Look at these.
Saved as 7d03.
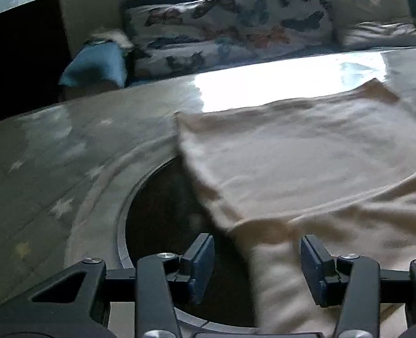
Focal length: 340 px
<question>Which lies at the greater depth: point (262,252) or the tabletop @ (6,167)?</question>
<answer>the tabletop @ (6,167)</answer>
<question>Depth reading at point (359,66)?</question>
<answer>around 511mm</answer>
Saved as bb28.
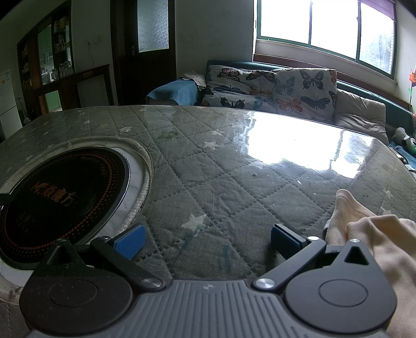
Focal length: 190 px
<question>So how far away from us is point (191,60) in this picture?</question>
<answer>around 1708mm</answer>
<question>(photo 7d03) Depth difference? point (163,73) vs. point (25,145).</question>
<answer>around 1104mm</answer>
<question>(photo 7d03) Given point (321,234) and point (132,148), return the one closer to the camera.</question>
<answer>point (321,234)</answer>
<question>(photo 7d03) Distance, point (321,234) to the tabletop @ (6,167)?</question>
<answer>around 385mm</answer>
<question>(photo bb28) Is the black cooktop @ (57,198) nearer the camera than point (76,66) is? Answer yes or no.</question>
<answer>yes</answer>
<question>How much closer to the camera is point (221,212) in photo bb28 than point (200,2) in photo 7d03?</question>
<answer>1472mm</answer>
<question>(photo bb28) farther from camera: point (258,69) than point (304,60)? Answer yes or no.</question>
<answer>no</answer>
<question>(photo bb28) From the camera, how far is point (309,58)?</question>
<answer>around 1774mm</answer>
